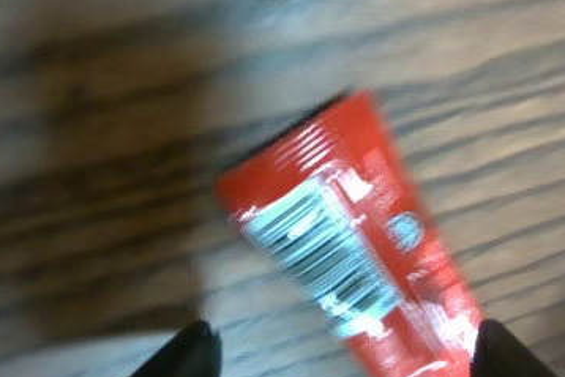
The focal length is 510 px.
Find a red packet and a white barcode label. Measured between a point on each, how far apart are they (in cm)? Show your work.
Red packet: pixel (322, 202), depth ~ 10.4 cm
White barcode label: pixel (300, 229), depth ~ 10.4 cm
Offset across the image ~ 0.7 cm
Depth offset = 10.4 - 10.4 = 0.0 cm
Total distance = sqrt(offset across the image**2 + depth offset**2) = sqrt(0.7**2 + 0.0**2) = 0.7 cm
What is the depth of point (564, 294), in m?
0.14
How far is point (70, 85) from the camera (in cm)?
8.7
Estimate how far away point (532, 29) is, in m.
0.11
